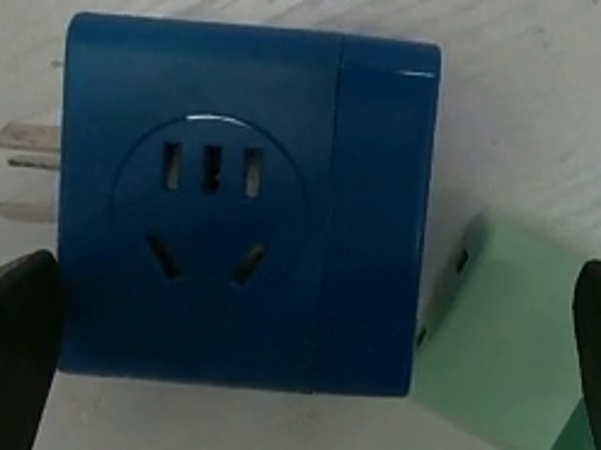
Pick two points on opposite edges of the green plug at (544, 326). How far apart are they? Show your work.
Actual size ≈ 4.2 cm
Endpoints: (487, 443), (581, 254)
Size in the image = √((581 - 487)² + (443 - 254)²) = 211 px
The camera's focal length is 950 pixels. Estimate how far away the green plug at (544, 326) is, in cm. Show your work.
Depth = focal length · actual size / size in the image = 950 · 4.2 / 211 = 18.9 cm
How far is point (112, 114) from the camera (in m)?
0.147
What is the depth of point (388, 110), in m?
0.148
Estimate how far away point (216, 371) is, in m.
0.154
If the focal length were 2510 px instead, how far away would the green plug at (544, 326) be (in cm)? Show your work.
Depth = focal length · actual size / size in the image = 2510 · 4.2 / 211 = 50.0 cm
